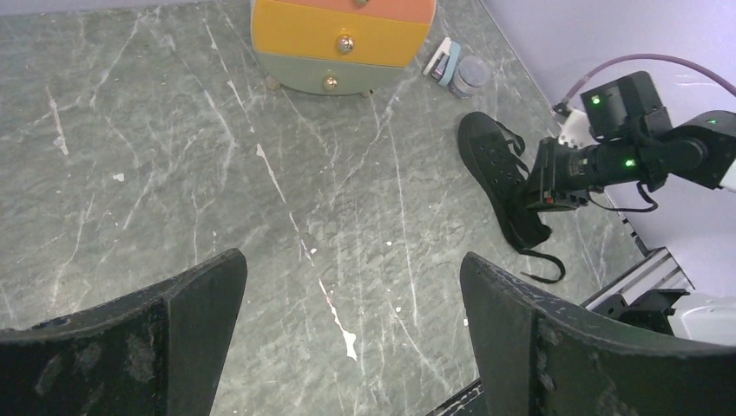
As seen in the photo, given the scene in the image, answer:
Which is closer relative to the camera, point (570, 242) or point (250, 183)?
point (250, 183)

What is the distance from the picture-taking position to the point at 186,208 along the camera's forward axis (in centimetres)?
47.8

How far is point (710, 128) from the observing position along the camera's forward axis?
0.368 meters

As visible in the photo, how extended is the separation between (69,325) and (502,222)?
61.9 centimetres

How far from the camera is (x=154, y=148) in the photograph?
0.492m

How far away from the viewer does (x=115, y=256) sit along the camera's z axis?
432 millimetres

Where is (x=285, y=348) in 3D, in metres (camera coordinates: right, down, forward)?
(-0.100, 0.169, 0.455)

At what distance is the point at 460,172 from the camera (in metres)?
0.643

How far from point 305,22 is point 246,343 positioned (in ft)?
1.290

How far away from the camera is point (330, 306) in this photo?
0.491 meters

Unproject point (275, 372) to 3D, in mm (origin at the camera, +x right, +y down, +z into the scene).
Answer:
(-108, 192, 442)

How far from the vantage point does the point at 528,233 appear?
2.019 ft

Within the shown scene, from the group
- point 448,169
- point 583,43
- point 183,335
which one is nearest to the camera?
point 183,335

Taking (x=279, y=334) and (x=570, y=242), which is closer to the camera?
(x=279, y=334)

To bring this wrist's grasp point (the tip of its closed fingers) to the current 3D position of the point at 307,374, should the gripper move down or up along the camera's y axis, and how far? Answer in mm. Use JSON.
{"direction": "down", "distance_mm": 182}

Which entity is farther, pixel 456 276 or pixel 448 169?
pixel 448 169

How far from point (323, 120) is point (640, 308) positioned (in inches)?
20.73

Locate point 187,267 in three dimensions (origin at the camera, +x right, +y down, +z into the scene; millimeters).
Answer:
(-219, 69, 453)

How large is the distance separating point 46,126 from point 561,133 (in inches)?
27.21

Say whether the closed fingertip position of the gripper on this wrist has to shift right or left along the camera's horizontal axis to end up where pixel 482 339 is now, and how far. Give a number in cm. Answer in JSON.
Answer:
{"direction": "right", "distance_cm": 4.3}

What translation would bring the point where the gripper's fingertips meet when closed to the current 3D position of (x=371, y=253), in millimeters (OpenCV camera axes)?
(13, 44, 387)

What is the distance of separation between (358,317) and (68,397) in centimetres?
45.1

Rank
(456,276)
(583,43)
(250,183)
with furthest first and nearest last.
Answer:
1. (583,43)
2. (456,276)
3. (250,183)

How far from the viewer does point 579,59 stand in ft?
2.503

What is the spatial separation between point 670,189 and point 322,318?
689 millimetres

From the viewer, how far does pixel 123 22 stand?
54.3 cm

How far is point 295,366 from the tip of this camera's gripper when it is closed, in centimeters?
35.7
